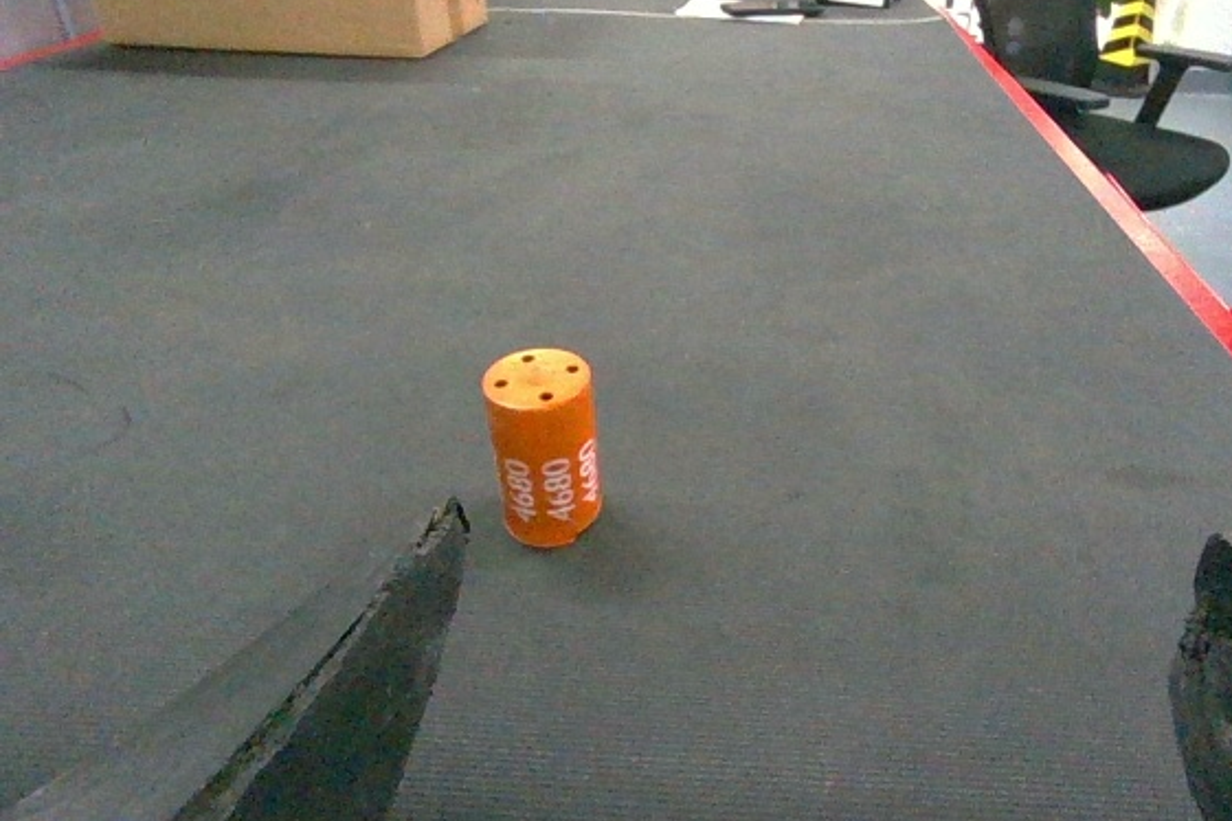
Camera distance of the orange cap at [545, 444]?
Its depth is about 36.3 centimetres.
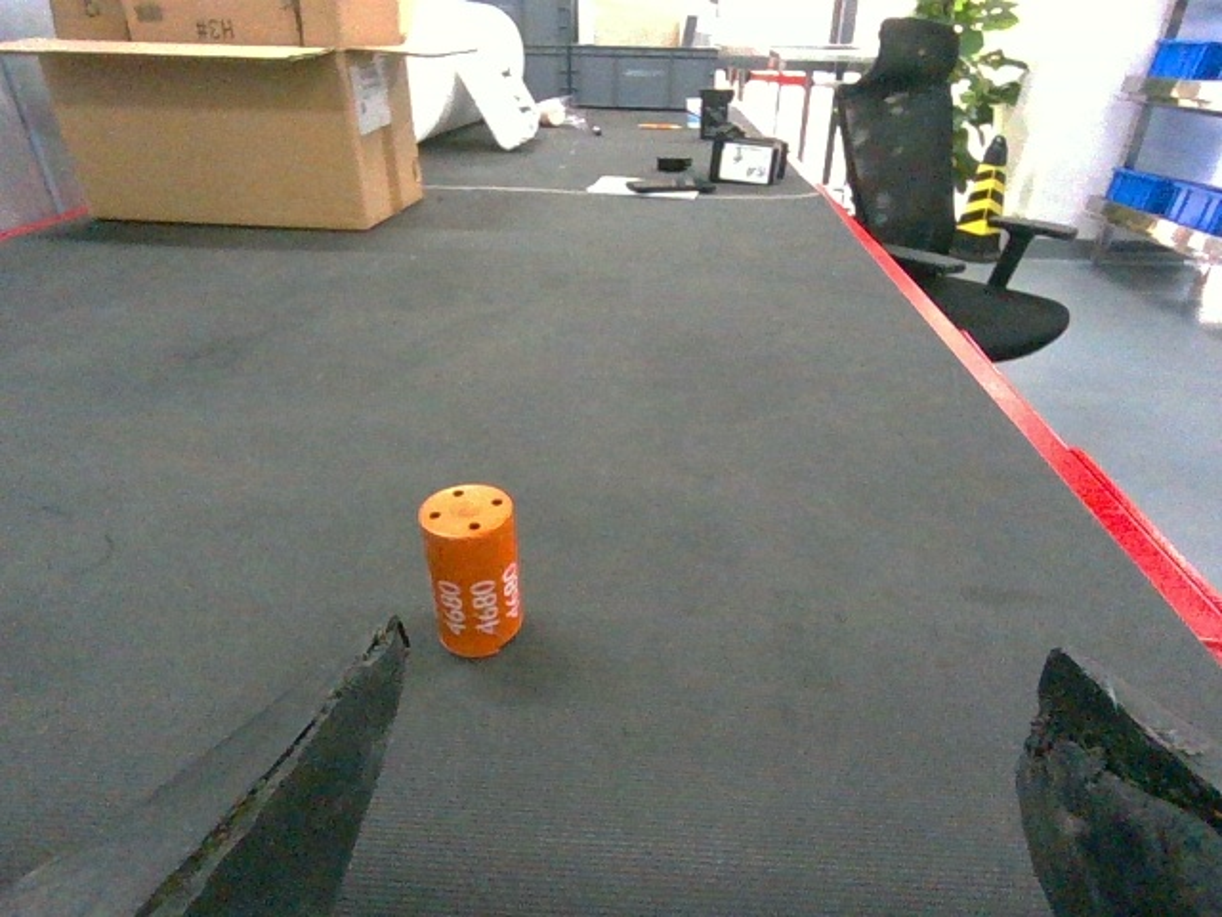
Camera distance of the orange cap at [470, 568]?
Its depth is about 36.4 centimetres.
